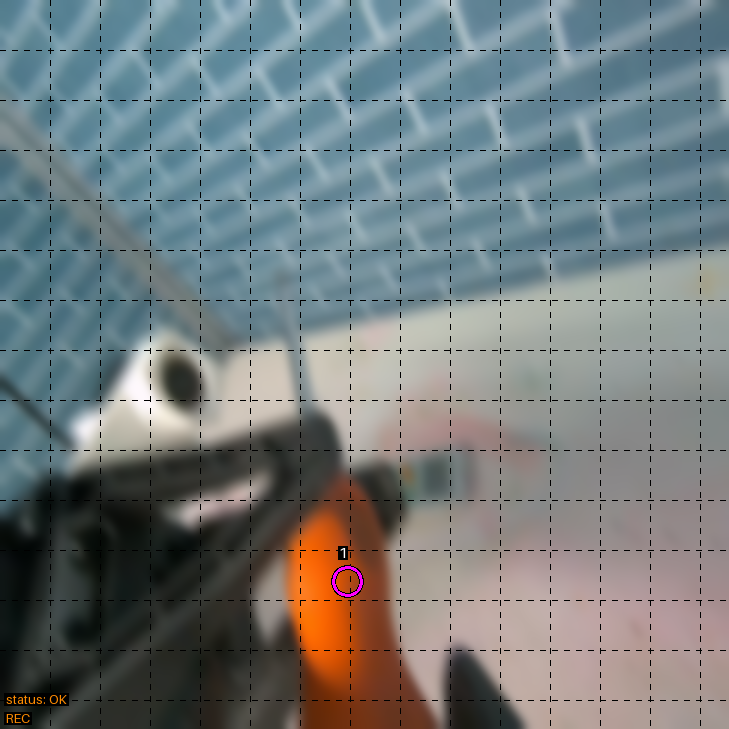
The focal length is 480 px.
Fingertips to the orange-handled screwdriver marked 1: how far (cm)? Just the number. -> 2.2
